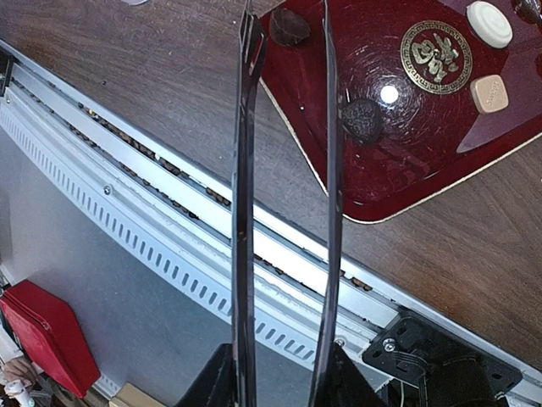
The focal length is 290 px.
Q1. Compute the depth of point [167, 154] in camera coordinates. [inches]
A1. Seen from the camera, point [167, 154] lies at a depth of 9.5 inches.

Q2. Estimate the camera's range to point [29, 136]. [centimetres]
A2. The distance between the lens and point [29, 136] is 29.2 centimetres.

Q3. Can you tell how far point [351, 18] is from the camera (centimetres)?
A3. The camera sees point [351, 18] at a depth of 17.2 centimetres.

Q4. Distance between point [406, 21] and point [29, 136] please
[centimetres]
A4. The direct distance between point [406, 21] and point [29, 136] works out to 45.7 centimetres.

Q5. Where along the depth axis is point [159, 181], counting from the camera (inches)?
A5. Point [159, 181] lies at roughly 9.9 inches from the camera.

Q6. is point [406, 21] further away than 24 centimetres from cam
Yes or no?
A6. no

